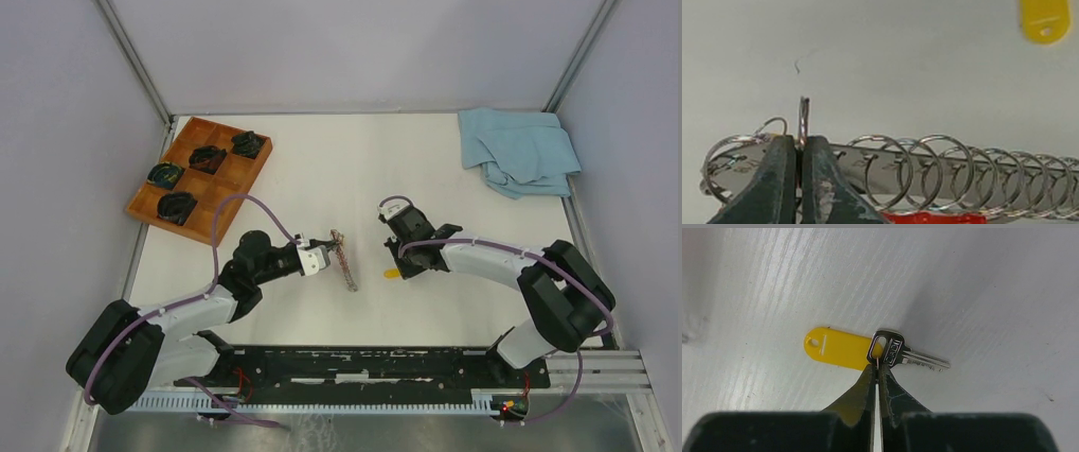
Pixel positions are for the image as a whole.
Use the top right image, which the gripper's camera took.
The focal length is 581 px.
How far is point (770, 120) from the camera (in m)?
0.331
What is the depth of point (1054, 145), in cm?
25.0
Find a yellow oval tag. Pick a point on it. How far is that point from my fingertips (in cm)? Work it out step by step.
Where the fingertips would meet: pixel (799, 147), depth: about 14.9 cm
Yellow oval tag: pixel (1044, 0), depth: about 28.3 cm
Forward = object depth - fingertip depth = 28.3 - 14.9 = 13.4 cm
Right of the fingertips: about 11.8 cm
Down from the fingertips: about -5.5 cm
Distance = sqrt(forward^2 + right^2 + down^2) = sqrt(13.4^2 + 11.8^2 + (-5.5)^2) = 18.7 cm
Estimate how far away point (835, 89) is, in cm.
32.1
